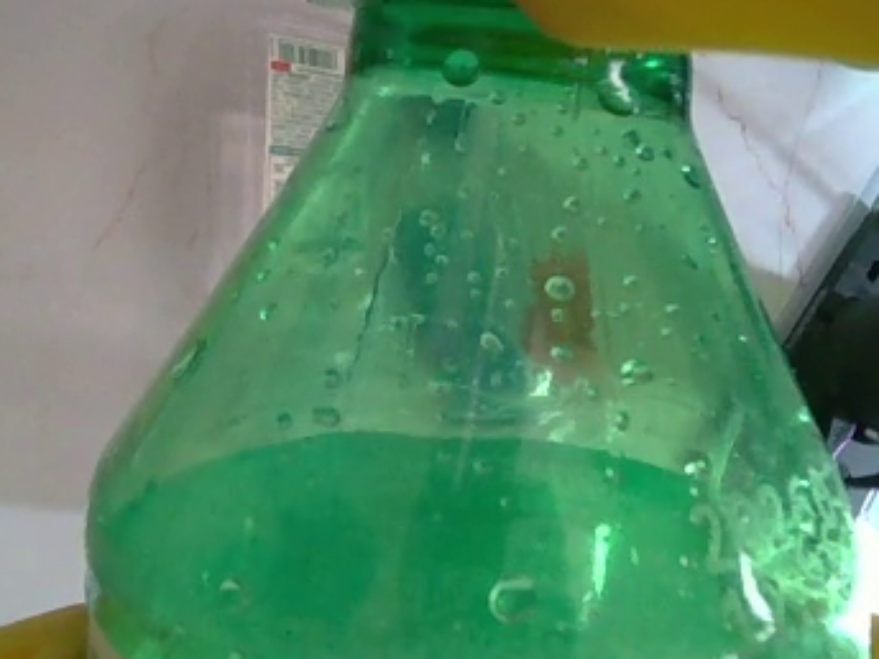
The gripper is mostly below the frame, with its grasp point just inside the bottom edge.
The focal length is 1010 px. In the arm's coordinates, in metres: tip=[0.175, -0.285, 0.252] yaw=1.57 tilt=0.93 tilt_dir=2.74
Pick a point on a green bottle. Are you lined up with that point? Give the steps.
Green bottle: pixel (476, 440)
Spot straight below the gripper: (442, 655)
Offset right in the image ~ -0.016 m, ignoring height (the point only appears right of the landing spot because of the viewpoint)
Offset up in the image ~ 0.011 m
Image right, in the arm's axes = (cos(yaw), sin(yaw)) = (cos(1.57), sin(1.57)) = (0.001, 1.000)
Image up, in the arm's axes = (-sin(yaw), cos(yaw)) = (-1.000, 0.001)
Move = offset right * image right + offset up * image up = -0.016 * (0.001, 1.000) + 0.011 * (-1.000, 0.001) = (-0.011, -0.016) m
New position = tip + move = (0.175, -0.285) + (-0.011, -0.016) = (0.164, -0.301) m
Distance to move = sqrt((-0.011)**2 + (-0.016)**2) = 0.019 m
Lined up (within 0.02 m)? 0.019 < 0.02, so yes
